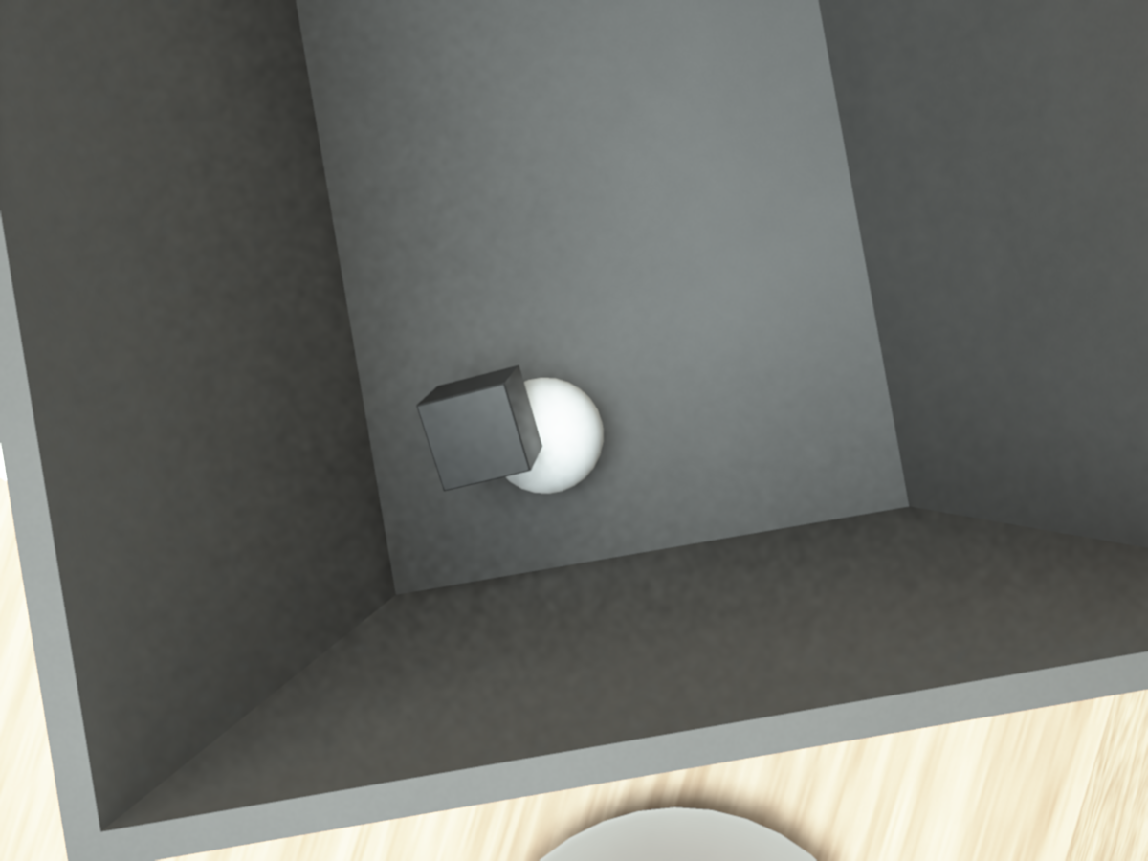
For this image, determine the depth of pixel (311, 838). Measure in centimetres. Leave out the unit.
35.2
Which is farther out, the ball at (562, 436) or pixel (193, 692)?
ball at (562, 436)
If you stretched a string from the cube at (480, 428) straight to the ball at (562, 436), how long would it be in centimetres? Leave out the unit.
3.8
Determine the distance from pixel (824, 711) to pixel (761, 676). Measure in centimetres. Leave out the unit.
2.2
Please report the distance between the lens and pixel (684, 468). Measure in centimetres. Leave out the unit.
35.1
